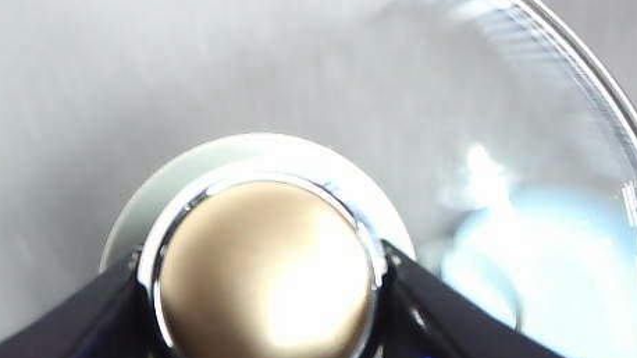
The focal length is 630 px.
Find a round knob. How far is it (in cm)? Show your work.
Pixel: (267, 273)
Edge pixels: (160, 295), (372, 285)
Size in pixels = sqrt((372 - 160)^2 + (295 - 285)^2) = 212 px
Physical size: about 3.4 cm
Depth = focal length * physical size / size in pixels = 630 * 3.4 / 212 = 10.1 cm
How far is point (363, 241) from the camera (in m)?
0.105
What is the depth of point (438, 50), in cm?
62.1
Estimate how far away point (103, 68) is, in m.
0.622
